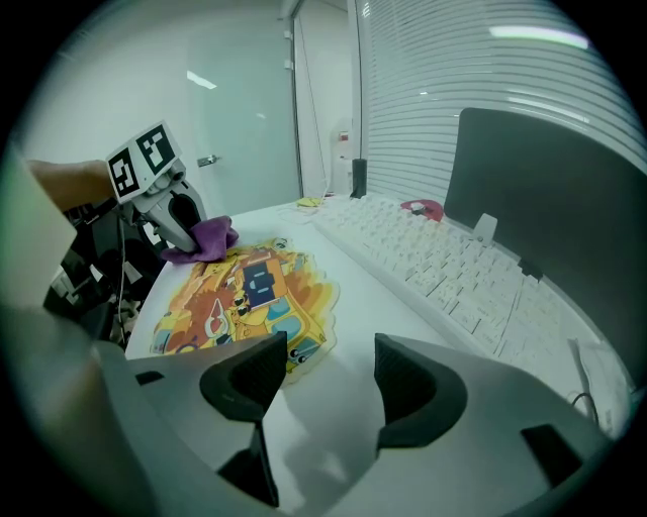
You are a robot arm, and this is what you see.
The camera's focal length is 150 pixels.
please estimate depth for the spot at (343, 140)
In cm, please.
I'd say 143.8cm.
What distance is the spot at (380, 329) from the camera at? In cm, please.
Roughly 11.8cm.
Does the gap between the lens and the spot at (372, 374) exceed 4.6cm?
yes
